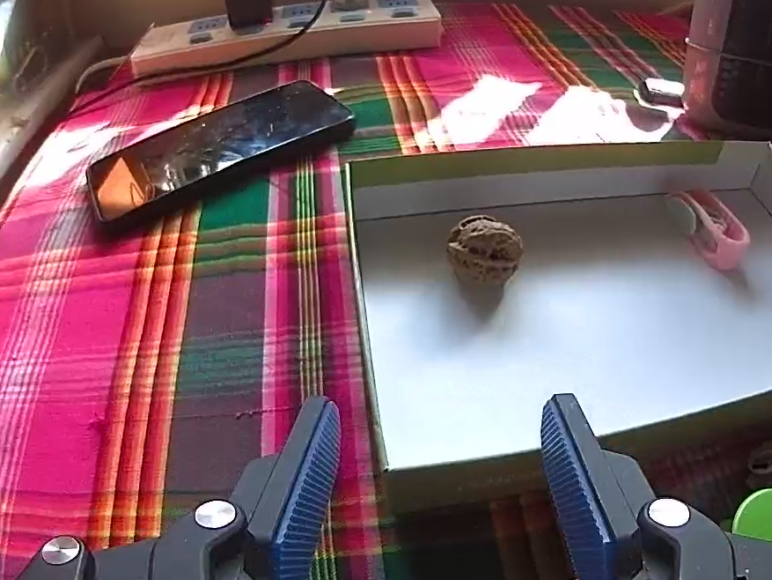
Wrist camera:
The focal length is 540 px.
### If columns are counted from the image's right edge, is the pink clip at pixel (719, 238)'s column number minus the walnut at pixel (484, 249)'s negative or positive?
negative

### In the camera image, which way should you move to go from the pink clip toward the walnut, right or left?
left

